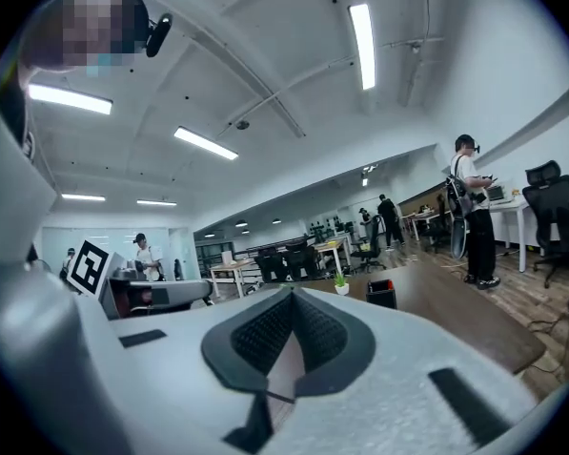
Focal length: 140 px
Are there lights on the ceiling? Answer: Yes, there are several long lights on the ceiling.
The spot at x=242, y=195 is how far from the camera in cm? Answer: The spot at x=242, y=195 has a depth from the camera of 399 cm.
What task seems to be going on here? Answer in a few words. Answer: Testing or operating a gripper
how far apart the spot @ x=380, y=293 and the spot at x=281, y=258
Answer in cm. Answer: The spot at x=281, y=258 lies at a distance from the spot @ x=380, y=293 of about 220 cm.
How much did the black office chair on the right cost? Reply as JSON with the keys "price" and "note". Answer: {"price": null, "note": "The price can't be told from the photo."}
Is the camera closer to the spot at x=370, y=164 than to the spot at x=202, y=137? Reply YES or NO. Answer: NO.
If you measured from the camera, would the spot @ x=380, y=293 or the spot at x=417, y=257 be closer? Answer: Between the spot @ x=380, y=293 and the spot at x=417, y=257, the one more in the foreground is the spot @ x=380, y=293.
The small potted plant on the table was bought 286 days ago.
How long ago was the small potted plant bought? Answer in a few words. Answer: 286 days ago
